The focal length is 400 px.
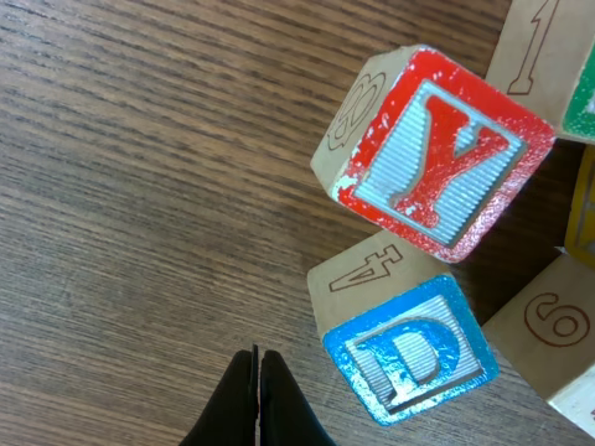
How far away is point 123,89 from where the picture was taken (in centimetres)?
9.3

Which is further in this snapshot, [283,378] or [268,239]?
[268,239]

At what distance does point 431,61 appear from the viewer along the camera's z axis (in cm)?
6.8

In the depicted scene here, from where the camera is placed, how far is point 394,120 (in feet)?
0.232

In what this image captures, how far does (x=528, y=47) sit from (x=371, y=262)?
0.179 ft

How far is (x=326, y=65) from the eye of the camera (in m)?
0.095

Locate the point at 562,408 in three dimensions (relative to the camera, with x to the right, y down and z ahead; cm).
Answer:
(5.8, 4.1, 9.4)

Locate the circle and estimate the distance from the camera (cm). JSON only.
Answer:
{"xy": [536, 311], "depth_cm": 10.9}

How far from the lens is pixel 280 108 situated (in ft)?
0.320

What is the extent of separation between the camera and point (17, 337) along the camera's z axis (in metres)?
0.113

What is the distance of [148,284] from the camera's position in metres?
0.110

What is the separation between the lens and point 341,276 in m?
0.100

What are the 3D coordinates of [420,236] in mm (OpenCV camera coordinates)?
(23, 2, 78)

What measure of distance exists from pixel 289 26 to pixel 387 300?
0.064 metres

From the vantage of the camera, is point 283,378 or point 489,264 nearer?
point 283,378

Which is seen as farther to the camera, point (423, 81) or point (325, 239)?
point (325, 239)

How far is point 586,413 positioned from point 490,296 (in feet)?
0.110

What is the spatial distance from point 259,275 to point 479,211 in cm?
5.8
